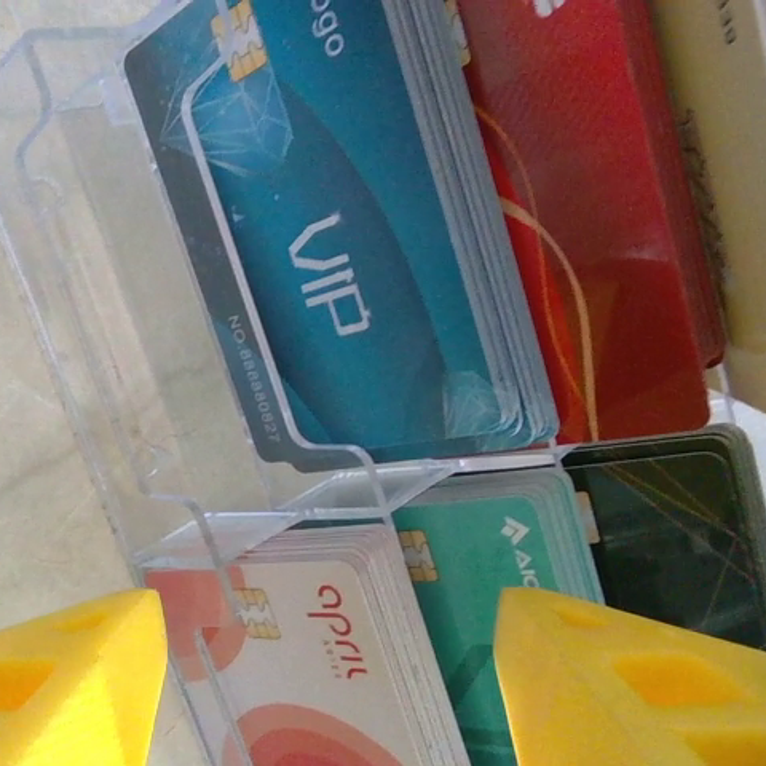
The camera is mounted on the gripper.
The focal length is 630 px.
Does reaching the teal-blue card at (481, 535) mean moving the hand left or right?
right
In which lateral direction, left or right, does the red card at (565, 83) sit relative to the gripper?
right
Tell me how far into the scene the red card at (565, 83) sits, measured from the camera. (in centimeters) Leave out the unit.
10.8
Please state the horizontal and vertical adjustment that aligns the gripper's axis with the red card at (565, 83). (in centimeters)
4.1 to the right, 7.2 up
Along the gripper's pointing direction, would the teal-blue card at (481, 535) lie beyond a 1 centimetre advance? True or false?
true
